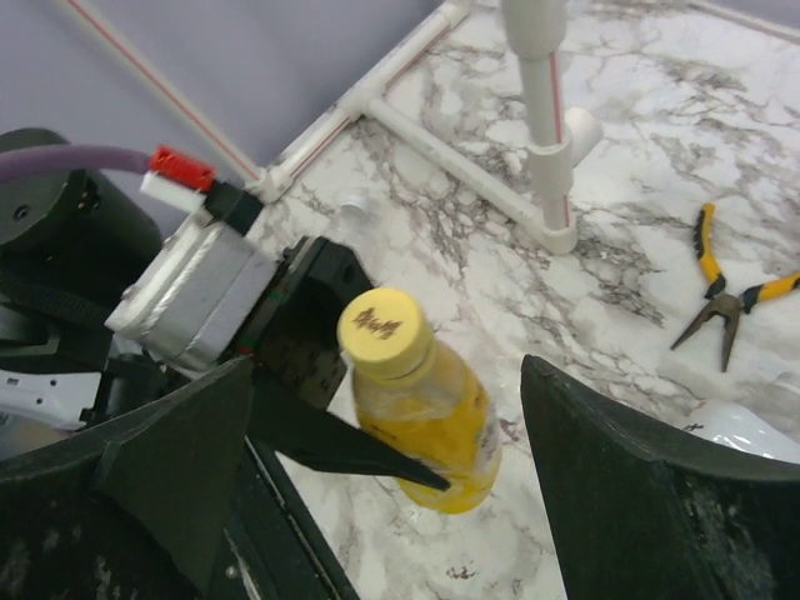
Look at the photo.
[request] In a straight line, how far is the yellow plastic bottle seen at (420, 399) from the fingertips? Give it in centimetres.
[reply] approximately 4.5 centimetres
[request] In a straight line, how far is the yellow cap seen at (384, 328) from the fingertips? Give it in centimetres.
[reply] approximately 1.9 centimetres
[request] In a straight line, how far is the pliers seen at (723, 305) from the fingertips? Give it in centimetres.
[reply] approximately 40.0 centimetres
